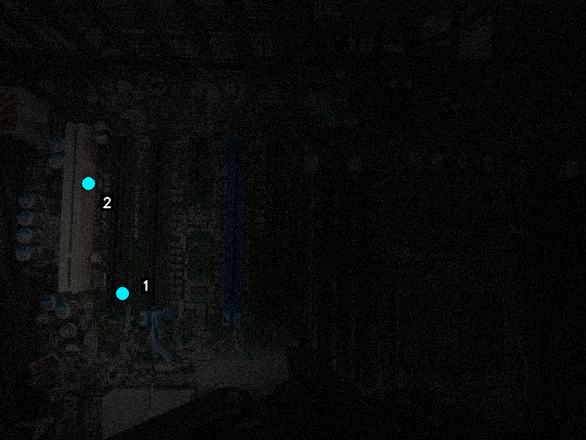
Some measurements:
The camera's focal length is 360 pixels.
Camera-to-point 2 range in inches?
7.4in
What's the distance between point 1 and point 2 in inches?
2.4in
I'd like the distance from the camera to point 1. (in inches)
7.4in
